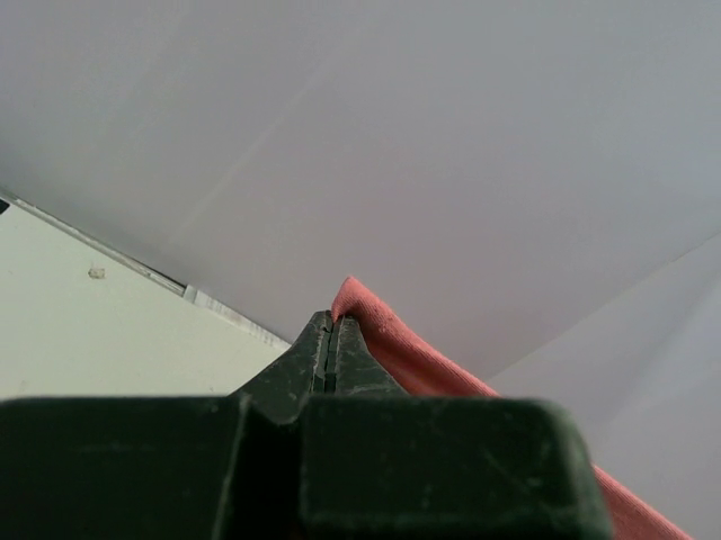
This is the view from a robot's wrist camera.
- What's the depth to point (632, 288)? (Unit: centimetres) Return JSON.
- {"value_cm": 100.4}
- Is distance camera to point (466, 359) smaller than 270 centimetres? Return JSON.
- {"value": true}
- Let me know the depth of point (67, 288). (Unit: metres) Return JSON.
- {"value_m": 0.657}
